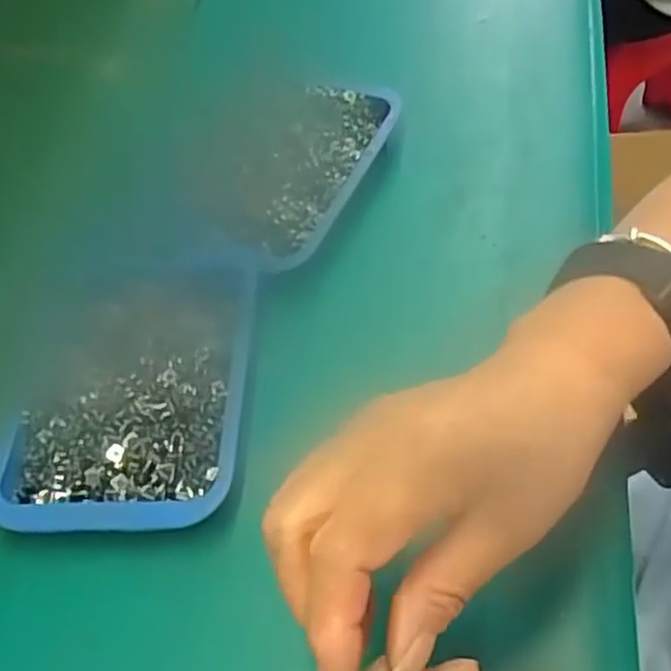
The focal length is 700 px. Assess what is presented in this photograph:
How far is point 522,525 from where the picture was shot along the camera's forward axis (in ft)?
0.692

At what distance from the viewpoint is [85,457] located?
1.114ft

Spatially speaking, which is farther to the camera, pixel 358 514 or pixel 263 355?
pixel 263 355

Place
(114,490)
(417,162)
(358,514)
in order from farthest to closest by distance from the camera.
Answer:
(417,162) → (114,490) → (358,514)

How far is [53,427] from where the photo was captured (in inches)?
13.85

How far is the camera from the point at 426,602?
0.657 feet

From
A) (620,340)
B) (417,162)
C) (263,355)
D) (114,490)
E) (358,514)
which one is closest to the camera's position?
(358,514)

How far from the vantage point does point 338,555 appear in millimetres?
189

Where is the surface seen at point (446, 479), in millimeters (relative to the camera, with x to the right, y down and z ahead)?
(32, 41, 197)

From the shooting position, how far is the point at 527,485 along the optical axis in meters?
0.210

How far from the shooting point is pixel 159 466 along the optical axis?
13.07 inches

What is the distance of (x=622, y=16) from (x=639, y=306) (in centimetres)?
87.6

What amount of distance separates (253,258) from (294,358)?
0.062 meters

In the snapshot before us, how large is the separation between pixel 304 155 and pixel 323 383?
13.9cm

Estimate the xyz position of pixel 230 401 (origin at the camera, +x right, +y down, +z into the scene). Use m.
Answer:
(-0.052, 0.033, 0.354)

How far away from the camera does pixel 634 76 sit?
1.078 m

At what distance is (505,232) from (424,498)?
0.804 ft

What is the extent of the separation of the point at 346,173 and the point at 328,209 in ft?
0.087

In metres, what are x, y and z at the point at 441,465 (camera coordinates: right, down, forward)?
(0.030, 0.037, 0.197)

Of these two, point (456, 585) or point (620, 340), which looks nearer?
point (456, 585)

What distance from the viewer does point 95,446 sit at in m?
0.340

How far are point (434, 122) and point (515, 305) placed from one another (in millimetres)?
167

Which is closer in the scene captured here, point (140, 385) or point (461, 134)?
point (140, 385)
